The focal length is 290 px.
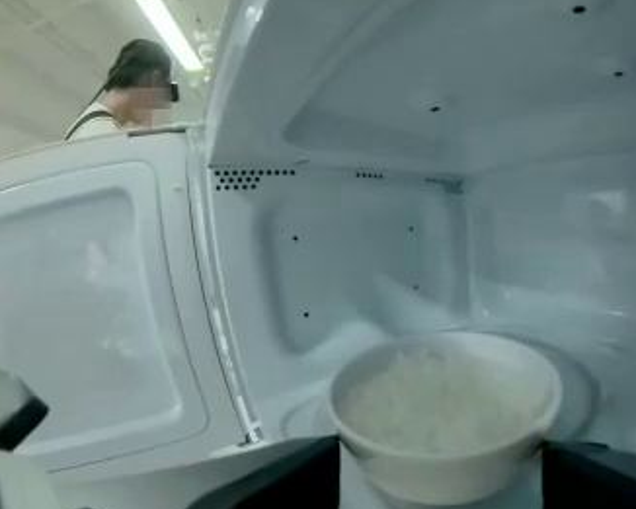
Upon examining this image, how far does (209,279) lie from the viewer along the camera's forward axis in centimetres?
21.5

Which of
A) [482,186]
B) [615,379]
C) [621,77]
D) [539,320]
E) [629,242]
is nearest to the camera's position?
[621,77]

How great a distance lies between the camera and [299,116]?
0.15 m

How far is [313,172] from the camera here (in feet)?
0.78

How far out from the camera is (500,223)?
275 millimetres

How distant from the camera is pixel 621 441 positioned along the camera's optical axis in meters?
0.07

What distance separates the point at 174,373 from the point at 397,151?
9.18 inches

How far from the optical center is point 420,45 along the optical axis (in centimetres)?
9.8

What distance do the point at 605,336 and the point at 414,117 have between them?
24.3cm

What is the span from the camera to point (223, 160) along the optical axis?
0.20 m

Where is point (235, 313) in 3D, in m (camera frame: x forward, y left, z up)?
(0.214, 0.059, -0.039)

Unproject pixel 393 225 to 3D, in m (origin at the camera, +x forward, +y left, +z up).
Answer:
(0.285, -0.072, 0.030)

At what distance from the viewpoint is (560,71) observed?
10.3cm

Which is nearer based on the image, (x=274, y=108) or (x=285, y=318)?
(x=274, y=108)

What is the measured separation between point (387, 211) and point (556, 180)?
166 millimetres

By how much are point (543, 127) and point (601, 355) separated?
18.9 cm

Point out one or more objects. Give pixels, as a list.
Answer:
- bowl [445,418]

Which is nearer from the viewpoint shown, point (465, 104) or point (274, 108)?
point (274, 108)
